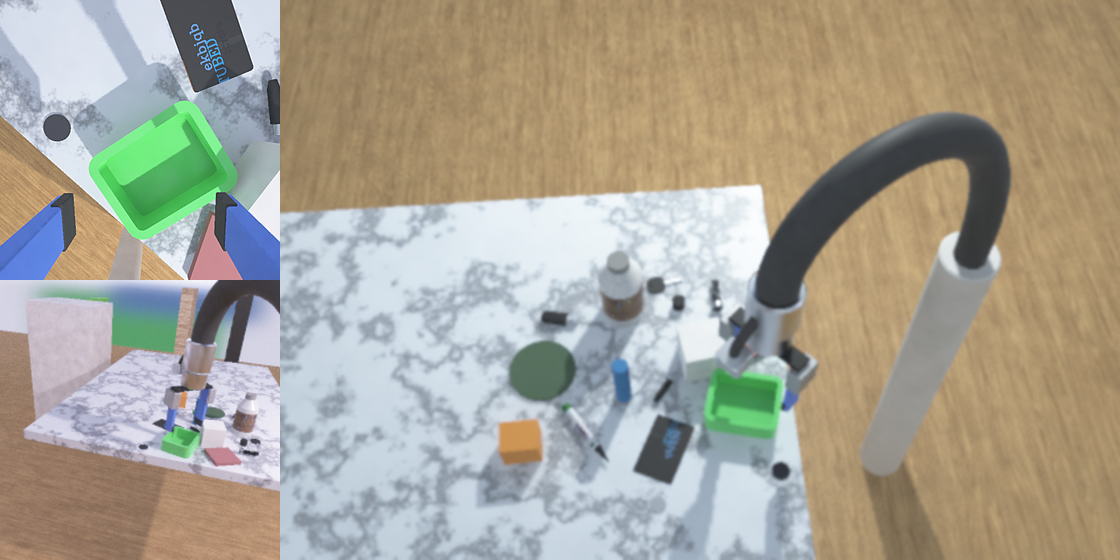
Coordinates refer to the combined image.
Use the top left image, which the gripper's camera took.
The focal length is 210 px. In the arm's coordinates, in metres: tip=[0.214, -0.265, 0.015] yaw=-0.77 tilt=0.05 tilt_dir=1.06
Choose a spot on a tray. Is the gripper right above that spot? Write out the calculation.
Tray: pixel (163, 170)
Going straight down, the gripper lands at: (147, 183)
Error right in the image ≈ 0.015 m
Error up in the image ≈ 0.012 m
Image right, in the arm's axes = (cos(yaw), sin(yaw)) = (cos(-0.77), sin(-0.77)) = (0.718, -0.696)
Image up, in the arm's axes = (-sin(yaw), cos(yaw)) = (0.696, 0.718)
Move = error right × image right + error up × image up = 0.015 × (0.718, -0.696) + 0.012 × (0.696, 0.718) = (0.019, -0.002) m
New position = tip + move = (0.214, -0.265) + (0.019, -0.002) = (0.233, -0.267) m
Distance to move = √(0.019² + (-0.002)²) = 0.019 m
Lined up (within 0.02 m)? 0.019 < 0.02, so yes
